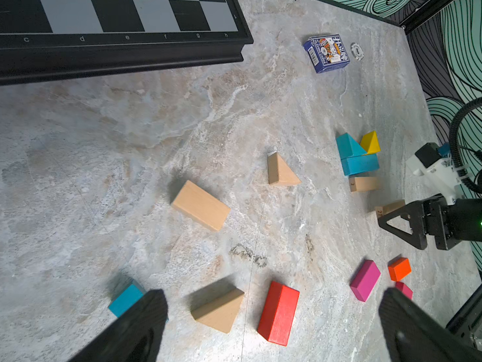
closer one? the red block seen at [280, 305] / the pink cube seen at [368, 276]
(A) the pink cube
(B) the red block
(B)
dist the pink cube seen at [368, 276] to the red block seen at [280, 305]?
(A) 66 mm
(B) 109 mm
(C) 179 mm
(C)
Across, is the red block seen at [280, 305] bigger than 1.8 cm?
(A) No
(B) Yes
(B)
